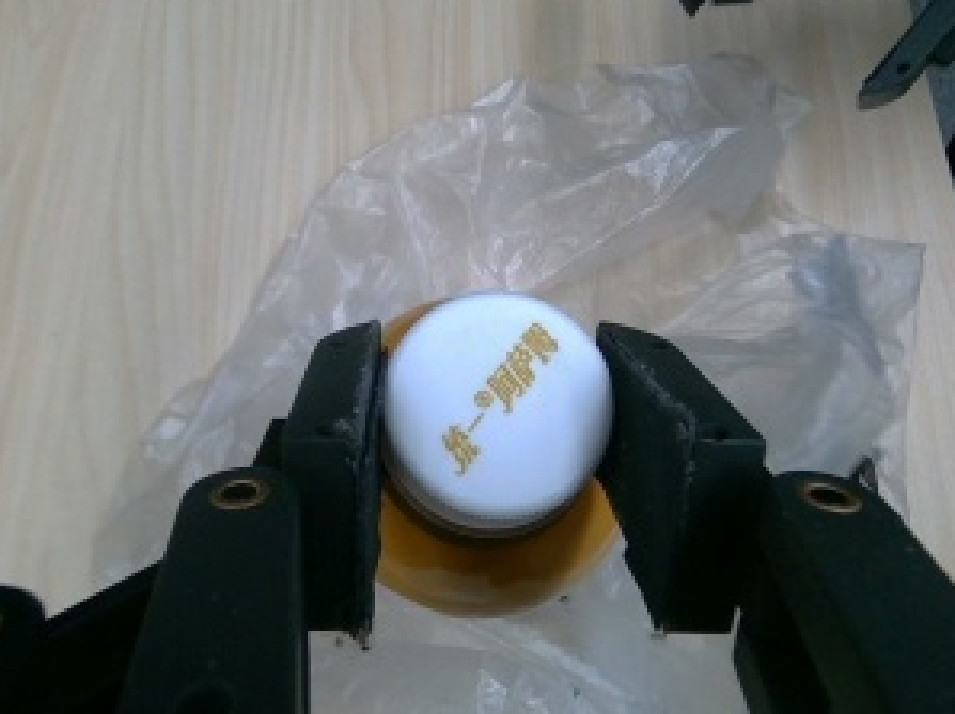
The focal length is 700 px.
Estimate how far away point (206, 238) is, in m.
0.311
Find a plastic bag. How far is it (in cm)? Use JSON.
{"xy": [578, 193], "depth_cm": 28.4}
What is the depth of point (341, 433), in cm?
7.5
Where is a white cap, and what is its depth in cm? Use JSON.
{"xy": [498, 401], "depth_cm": 9.1}
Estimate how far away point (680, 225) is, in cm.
29.5
